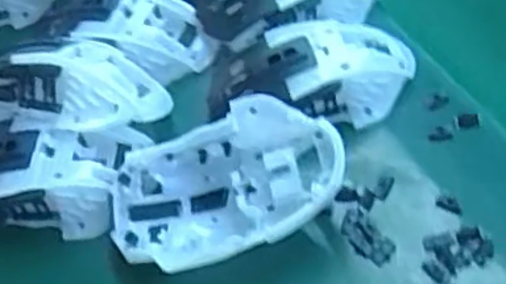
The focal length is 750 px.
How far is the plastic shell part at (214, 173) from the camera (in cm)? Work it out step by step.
Edges: (114, 246), (339, 133)
Actual size ≈ 12.2 cm
Apparent size = √((339 - 114)² + (246 - 133)²) = 252 px
Distance from the camera = focal length × actual size / apparent size = 750 × 12.2 / 252 = 36.3 cm
